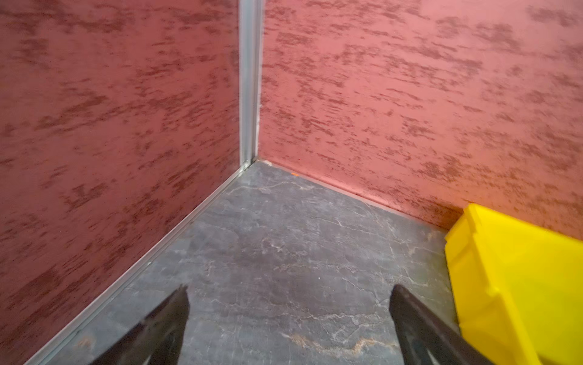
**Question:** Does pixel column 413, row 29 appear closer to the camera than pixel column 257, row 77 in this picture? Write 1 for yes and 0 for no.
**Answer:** 1

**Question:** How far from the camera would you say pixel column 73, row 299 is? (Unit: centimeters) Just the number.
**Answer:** 26.9

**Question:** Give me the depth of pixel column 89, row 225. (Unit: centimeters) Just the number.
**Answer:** 25.7

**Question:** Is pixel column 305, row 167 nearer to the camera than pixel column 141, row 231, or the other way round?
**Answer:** pixel column 141, row 231

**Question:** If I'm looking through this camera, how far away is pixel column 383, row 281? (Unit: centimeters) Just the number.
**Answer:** 33.2

